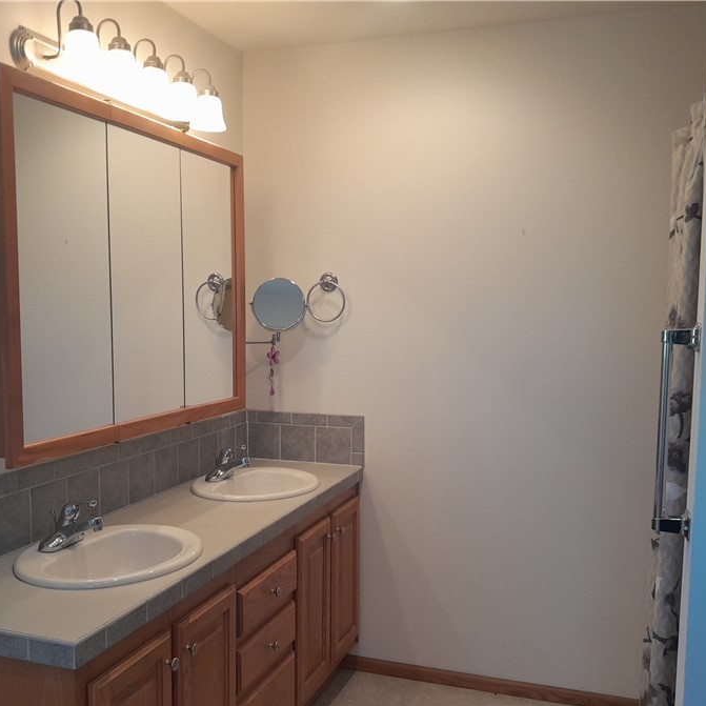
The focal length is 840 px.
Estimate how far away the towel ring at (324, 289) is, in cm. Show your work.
Endpoints: (326, 272), (326, 325)
Physical size ≈ 20.1 cm
Apparent size = 325 - 272 = 53 px
Depth = focal length × physical size / apparent size = 840 × 20.1 / 53 = 318.6 cm
